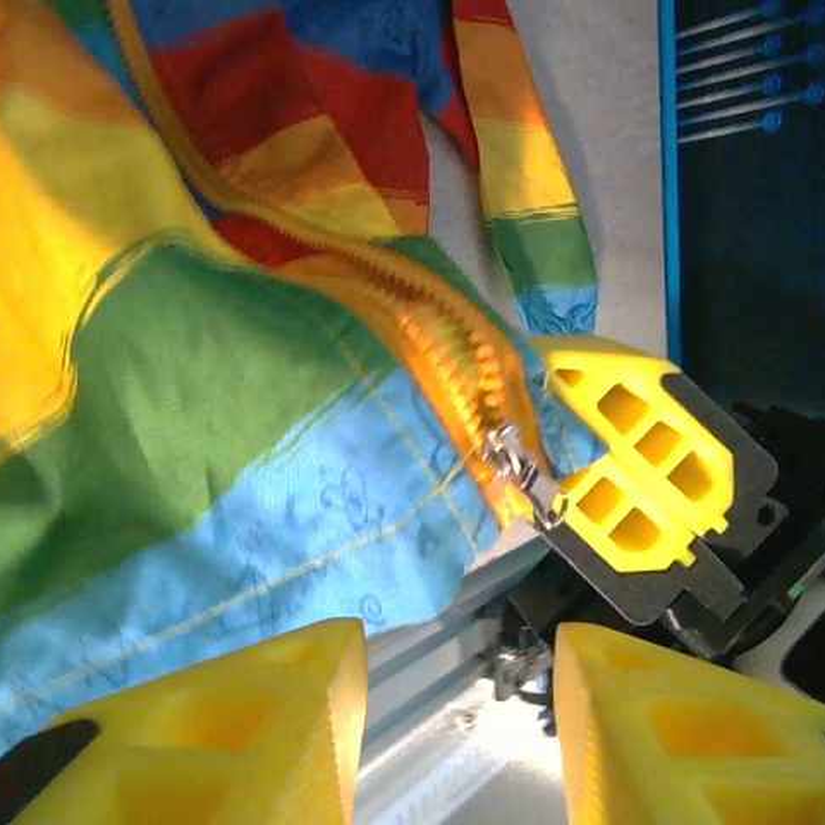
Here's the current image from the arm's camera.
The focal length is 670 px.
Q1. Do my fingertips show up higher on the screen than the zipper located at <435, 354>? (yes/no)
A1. no

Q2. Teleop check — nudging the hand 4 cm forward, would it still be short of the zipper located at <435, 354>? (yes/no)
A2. yes

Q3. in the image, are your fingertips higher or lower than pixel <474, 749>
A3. higher

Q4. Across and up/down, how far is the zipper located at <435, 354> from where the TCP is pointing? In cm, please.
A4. 0.5 left, 2.1 up

